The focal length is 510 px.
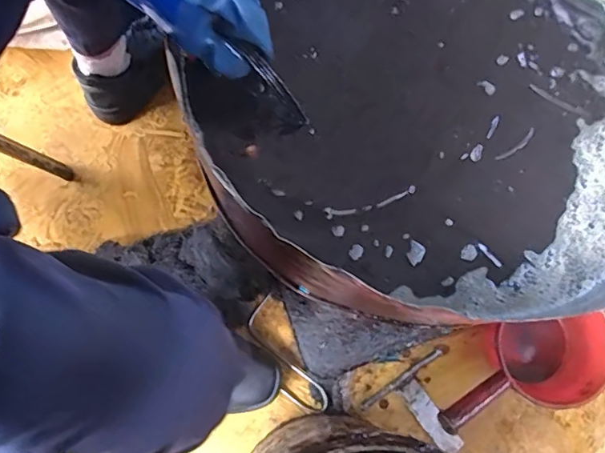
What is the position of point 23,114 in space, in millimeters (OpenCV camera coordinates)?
(-437, -175, 809)

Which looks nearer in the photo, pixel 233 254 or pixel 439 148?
pixel 439 148

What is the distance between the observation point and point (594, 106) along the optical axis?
517mm

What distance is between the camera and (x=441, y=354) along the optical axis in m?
0.751

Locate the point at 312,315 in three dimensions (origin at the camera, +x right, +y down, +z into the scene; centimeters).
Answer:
(1.4, 12.9, 73.9)

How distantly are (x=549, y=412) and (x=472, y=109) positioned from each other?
0.486 m

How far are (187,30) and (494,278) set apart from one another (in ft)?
1.157

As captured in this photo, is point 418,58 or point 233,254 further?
point 233,254

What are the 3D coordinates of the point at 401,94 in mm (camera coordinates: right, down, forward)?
(100, -134, 518)

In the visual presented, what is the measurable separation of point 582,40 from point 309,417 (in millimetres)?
579

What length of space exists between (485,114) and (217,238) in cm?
38.3

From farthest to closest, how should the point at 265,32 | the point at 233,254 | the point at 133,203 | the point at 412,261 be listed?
1. the point at 133,203
2. the point at 233,254
3. the point at 412,261
4. the point at 265,32

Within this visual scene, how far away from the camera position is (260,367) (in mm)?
717

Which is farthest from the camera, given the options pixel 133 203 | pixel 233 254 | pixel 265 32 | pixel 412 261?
pixel 133 203

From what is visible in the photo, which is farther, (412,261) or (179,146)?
(179,146)

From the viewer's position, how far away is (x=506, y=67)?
1.699ft

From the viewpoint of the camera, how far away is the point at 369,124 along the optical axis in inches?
20.14

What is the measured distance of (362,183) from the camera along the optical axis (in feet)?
1.624

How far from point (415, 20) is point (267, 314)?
44.8cm

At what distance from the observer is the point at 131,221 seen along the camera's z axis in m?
0.778

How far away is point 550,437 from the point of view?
2.401ft

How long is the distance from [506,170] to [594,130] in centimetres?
10.1

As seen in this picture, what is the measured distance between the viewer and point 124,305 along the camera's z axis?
1.085 ft
